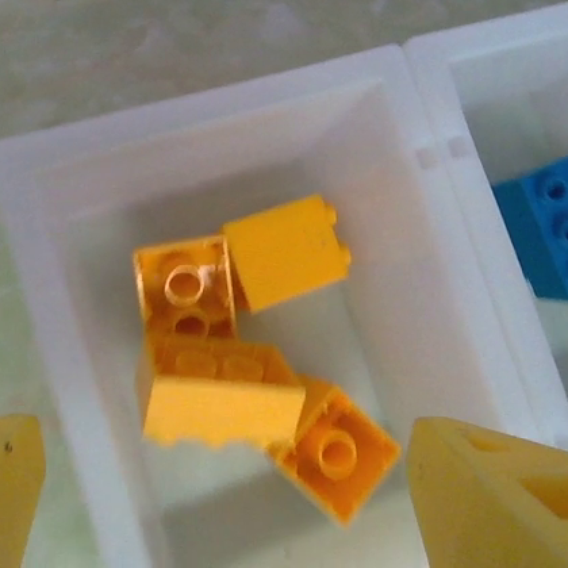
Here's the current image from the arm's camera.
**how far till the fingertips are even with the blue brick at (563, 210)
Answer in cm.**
10.3 cm.

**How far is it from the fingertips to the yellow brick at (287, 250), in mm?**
98 mm.

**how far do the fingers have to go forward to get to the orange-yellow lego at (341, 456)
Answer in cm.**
5.0 cm.

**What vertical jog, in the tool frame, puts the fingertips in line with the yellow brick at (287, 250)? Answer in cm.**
2.1 cm down.

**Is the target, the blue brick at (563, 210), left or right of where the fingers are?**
Right.

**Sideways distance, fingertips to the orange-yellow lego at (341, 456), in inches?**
1.5 in right.

